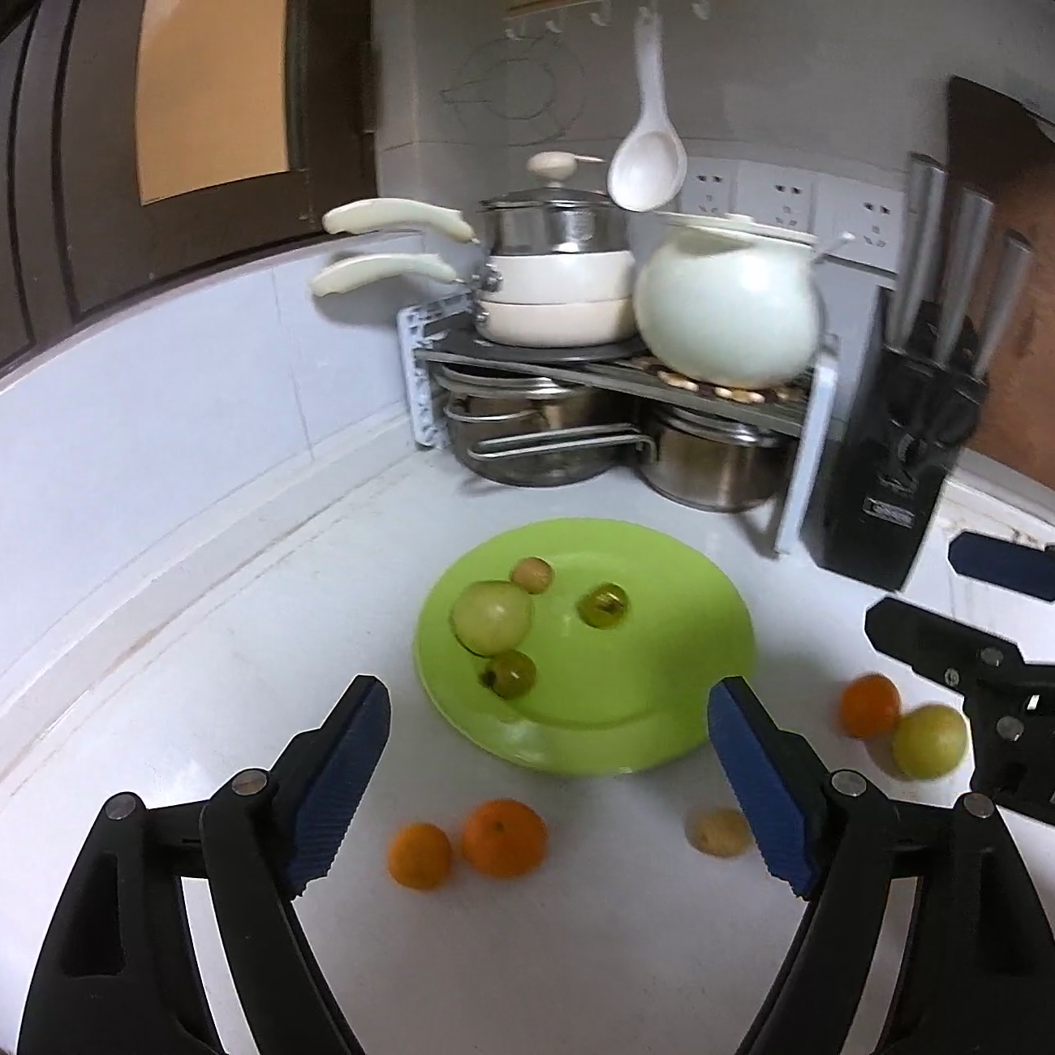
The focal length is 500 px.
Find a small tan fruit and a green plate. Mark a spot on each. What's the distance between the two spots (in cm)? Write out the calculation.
Small tan fruit: at (717, 832), depth ≈ 20.4 cm
Green plate: at (635, 649), depth ≈ 31.8 cm
Gap in the image plane ≈ 7.6 cm
Depth gap = 31.8 - 20.4 = 11.4 cm
Total distance = √(gap in the image plane² + depth gap²) = √(7.6² + 11.4²) = 13.7 cm
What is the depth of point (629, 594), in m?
0.358
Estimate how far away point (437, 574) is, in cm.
38.8
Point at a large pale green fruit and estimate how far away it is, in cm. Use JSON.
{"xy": [492, 617], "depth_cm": 29.3}
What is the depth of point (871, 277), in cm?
36.7
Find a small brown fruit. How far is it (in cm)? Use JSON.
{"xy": [533, 573], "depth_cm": 35.0}
